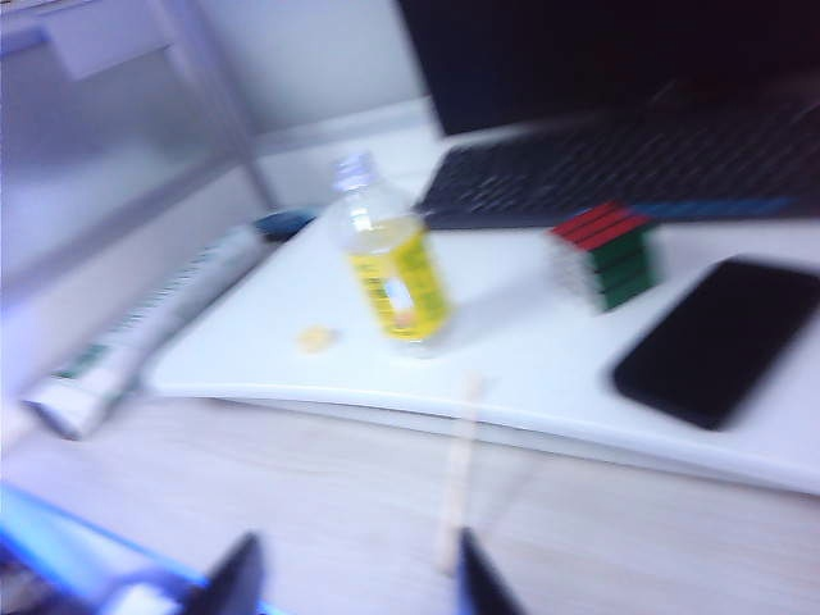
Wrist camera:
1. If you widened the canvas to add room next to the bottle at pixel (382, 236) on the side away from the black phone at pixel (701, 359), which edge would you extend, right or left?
left
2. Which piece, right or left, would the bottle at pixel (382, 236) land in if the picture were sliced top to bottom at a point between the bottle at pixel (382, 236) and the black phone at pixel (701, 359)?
left
